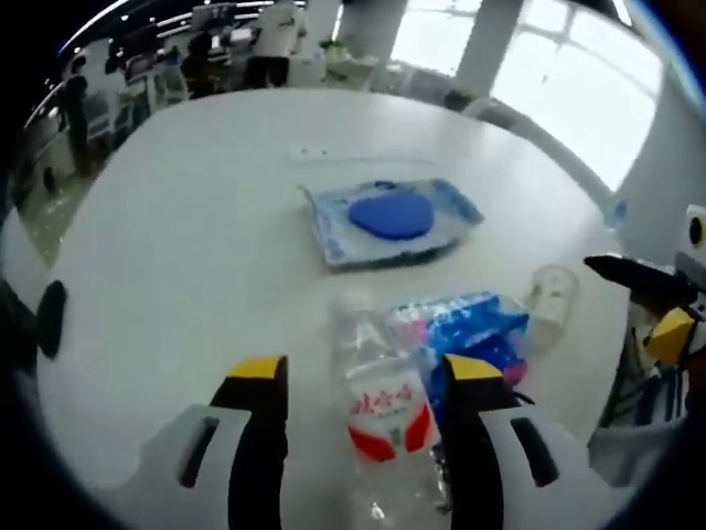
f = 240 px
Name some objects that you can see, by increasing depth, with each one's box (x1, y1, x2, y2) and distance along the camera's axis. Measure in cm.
blue plastic snack bag: [389, 293, 528, 418], 17.6 cm
blue wet wipes pack: [301, 179, 483, 266], 24.3 cm
chair: [400, 68, 453, 106], 181.0 cm
chair: [287, 56, 327, 87], 202.7 cm
chair: [361, 61, 414, 95], 209.7 cm
chair: [325, 60, 374, 91], 225.8 cm

